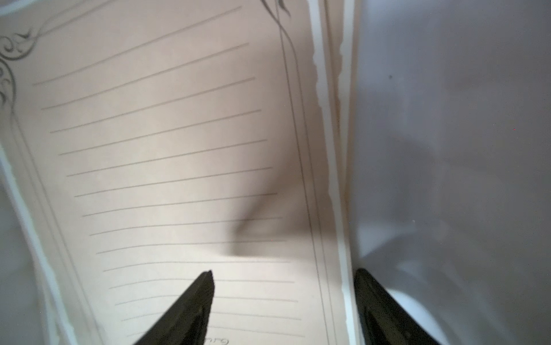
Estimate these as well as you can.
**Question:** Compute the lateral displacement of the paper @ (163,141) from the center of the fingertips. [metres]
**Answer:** 0.06 m left

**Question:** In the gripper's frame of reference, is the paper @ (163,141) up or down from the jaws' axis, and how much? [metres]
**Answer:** 0.06 m up

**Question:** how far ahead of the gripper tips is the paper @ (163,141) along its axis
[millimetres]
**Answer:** Roughly 29 mm

